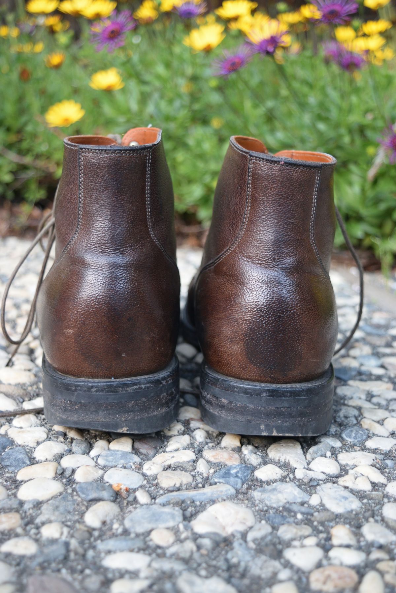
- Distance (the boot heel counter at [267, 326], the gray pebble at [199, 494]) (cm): 9.6
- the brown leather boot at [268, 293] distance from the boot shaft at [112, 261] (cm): 8.6
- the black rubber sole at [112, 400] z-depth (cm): 46.2
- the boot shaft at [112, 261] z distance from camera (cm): 45.3
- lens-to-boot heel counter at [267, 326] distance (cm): 45.8
